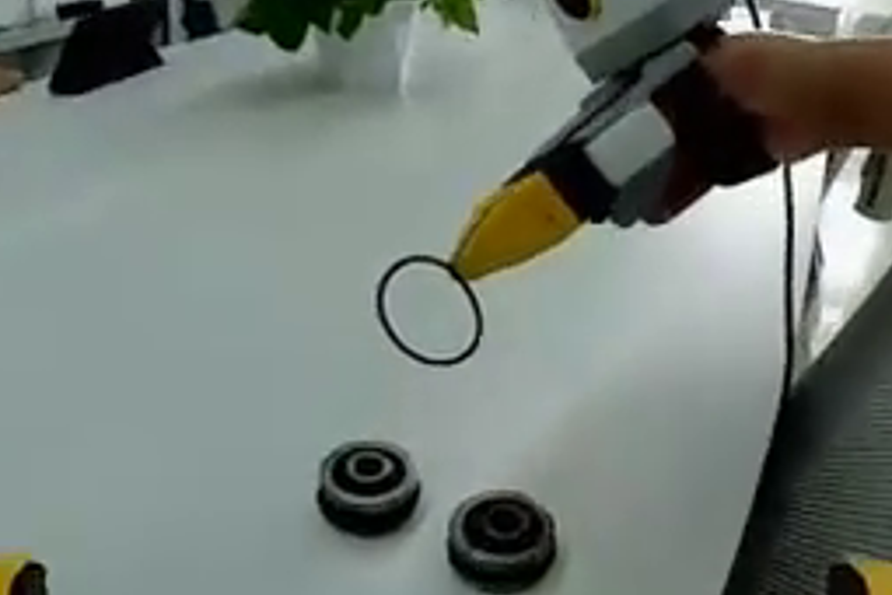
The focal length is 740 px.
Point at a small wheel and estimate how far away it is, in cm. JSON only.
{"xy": [365, 484], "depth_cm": 29.2}
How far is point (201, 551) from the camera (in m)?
0.273
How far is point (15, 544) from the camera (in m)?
0.260
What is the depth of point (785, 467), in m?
0.338
